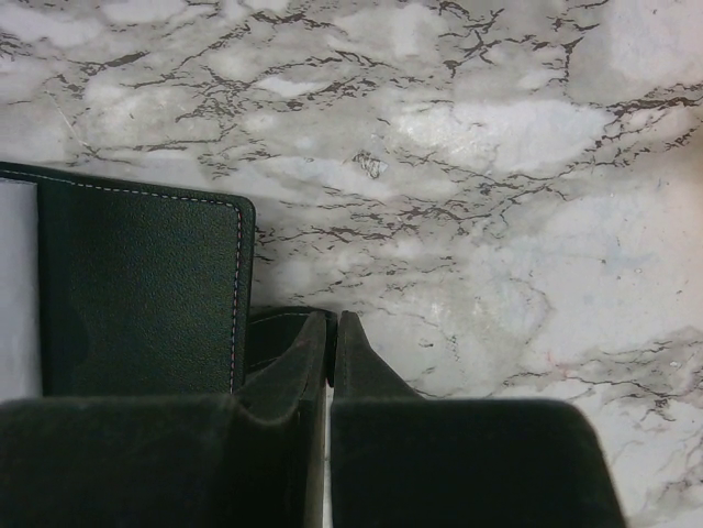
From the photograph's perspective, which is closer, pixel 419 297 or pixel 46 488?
pixel 46 488

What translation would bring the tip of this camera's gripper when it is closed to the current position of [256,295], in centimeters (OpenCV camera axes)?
(-2.9, -0.9, 0.7)

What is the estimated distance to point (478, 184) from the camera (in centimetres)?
15.5

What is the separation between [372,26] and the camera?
140 millimetres

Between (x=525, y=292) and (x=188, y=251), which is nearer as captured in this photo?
(x=188, y=251)

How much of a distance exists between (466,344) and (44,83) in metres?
0.170

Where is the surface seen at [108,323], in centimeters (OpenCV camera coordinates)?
(-8.4, 2.0, 14.6)

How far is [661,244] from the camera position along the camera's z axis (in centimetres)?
16.7

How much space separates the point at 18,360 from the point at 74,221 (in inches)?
1.95

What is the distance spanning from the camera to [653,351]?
0.177 metres

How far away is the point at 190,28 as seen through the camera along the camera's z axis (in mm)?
135

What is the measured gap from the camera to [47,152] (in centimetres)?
13.9

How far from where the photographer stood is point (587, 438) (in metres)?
0.032

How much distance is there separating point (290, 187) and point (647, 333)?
0.155 metres

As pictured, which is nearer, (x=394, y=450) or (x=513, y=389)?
(x=394, y=450)

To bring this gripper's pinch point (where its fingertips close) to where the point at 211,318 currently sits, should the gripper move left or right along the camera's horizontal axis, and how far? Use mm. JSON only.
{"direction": "left", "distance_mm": 43}

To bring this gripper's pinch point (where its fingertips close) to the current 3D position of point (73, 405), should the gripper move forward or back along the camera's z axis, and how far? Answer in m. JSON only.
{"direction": "back", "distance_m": 0.115}

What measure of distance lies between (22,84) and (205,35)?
0.059 metres

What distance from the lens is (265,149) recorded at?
0.476ft

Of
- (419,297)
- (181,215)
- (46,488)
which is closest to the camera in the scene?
(46,488)

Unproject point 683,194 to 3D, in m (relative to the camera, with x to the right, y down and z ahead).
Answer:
(0.126, -0.028, 0.163)

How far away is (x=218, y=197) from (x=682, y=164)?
0.170 meters

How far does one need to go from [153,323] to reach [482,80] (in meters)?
0.140

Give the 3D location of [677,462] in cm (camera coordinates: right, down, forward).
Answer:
(14.5, 8.8, 19.1)

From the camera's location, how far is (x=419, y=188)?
153mm

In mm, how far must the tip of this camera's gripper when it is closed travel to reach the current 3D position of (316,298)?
15

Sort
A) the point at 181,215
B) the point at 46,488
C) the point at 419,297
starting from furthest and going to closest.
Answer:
the point at 419,297 > the point at 181,215 > the point at 46,488
